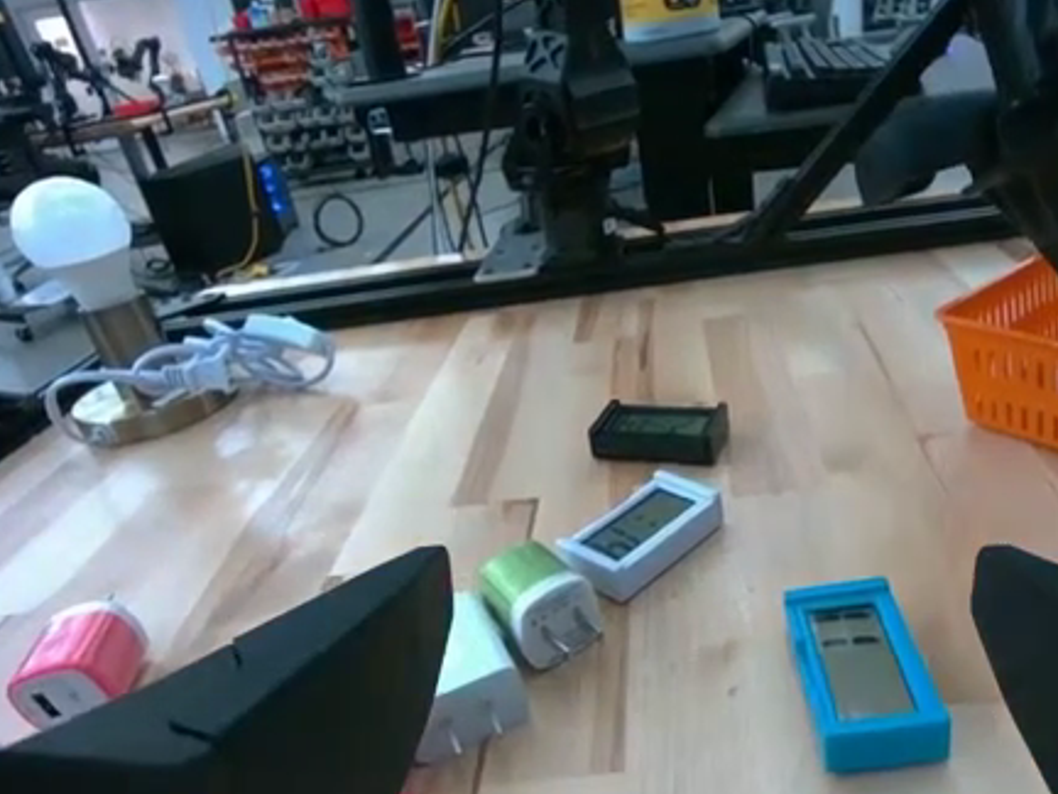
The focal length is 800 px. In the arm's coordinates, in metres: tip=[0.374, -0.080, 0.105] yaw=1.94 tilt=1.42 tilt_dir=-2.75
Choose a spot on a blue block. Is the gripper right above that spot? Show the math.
Blue block: at (902, 738)
Going straight down, the gripper lands: below the picture
Error right in the picture ≈ 0.045 m
Error up in the picture ≈ 0.062 m
Picture right, in the arm's axes = (cos(yaw), sin(yaw)) = (cos(1.94), sin(1.94)) = (-0.361, 0.933)
Picture up, in the arm's axes = (-sin(yaw), cos(yaw)) = (-0.933, -0.361)
Move = error right × picture right + error up × picture up = 0.045 × (-0.361, 0.933) + 0.062 × (-0.933, -0.361) = (-0.074, 0.020) m
New position = tip + move = (0.374, -0.080) + (-0.074, 0.020) = (0.300, -0.060) m
Distance to move = √((-0.074)² + 0.020²) = 0.077 m
Lined up (within 0.02 m)? 0.077 ≥ 0.02, so no
